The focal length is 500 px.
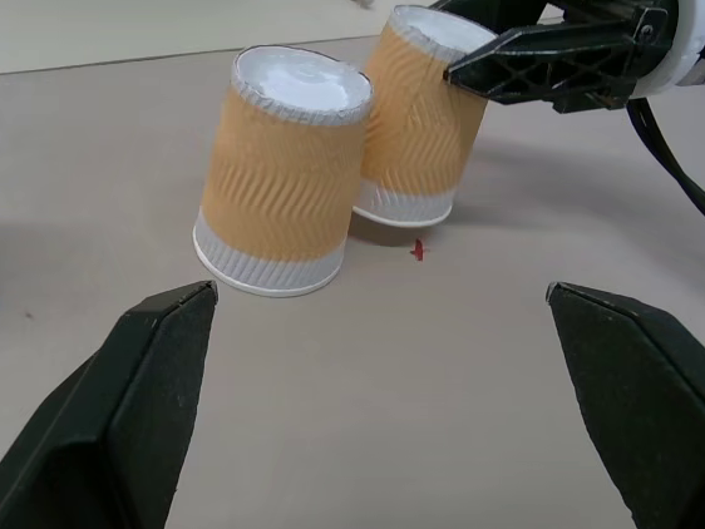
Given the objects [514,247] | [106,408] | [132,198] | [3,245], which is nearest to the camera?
[106,408]

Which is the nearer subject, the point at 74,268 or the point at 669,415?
the point at 669,415

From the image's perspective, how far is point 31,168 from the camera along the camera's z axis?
0.24 m

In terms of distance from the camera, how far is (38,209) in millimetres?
224

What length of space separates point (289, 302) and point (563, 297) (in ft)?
0.48

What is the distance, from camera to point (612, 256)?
0.32m

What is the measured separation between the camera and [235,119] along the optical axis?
18.7cm

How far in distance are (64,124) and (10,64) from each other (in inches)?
2.74

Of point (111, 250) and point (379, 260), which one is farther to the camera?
point (379, 260)

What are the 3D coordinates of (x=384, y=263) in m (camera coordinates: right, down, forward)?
(0.017, 0.000, 0.261)

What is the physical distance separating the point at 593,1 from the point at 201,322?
228 mm

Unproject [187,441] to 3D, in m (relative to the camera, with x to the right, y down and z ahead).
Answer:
(-0.028, 0.030, 0.084)

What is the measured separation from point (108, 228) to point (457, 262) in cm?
17.9

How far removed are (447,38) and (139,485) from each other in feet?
0.67

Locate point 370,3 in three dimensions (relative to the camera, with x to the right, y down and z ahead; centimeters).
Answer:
(2.0, -27.9, 52.6)

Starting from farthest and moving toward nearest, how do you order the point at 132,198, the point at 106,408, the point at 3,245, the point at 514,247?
1. the point at 514,247
2. the point at 132,198
3. the point at 3,245
4. the point at 106,408

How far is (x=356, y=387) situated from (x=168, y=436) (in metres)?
0.14

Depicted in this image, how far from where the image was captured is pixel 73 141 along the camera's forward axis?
0.26m

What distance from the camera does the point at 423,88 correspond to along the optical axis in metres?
0.21

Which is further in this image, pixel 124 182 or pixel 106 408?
pixel 124 182

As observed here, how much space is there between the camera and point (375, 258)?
0.26 metres

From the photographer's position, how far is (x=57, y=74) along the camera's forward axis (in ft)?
0.98

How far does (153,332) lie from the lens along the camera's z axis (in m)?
0.07
